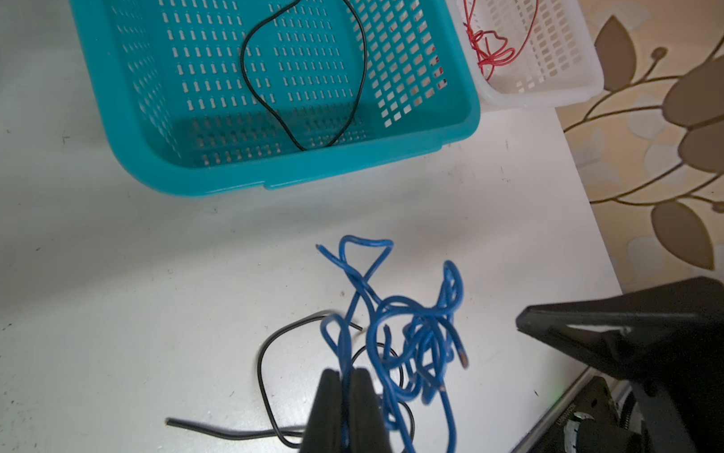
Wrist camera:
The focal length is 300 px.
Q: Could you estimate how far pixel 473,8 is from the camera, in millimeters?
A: Its depth is about 463 mm.
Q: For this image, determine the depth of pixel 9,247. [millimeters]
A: Around 174 mm.
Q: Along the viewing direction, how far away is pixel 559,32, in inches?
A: Depth: 16.2 in.
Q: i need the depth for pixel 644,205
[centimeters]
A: I'd estimate 53.1 cm.
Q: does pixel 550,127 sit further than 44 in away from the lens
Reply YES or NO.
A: NO
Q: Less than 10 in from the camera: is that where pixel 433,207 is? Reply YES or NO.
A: NO
